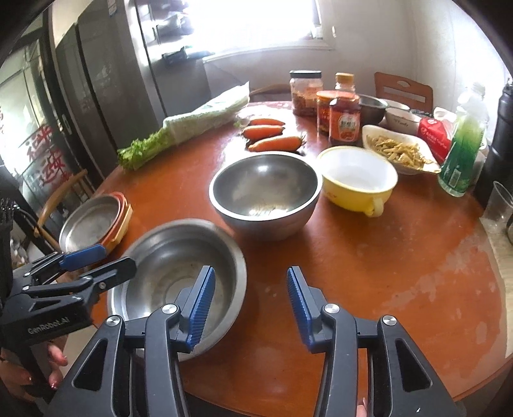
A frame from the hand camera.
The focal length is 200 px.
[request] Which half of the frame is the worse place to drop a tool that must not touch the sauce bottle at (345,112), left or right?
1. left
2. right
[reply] 2
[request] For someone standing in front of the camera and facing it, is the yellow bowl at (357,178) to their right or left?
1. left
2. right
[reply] 1
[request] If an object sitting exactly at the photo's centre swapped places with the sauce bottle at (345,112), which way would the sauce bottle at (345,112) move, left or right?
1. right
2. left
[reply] 2
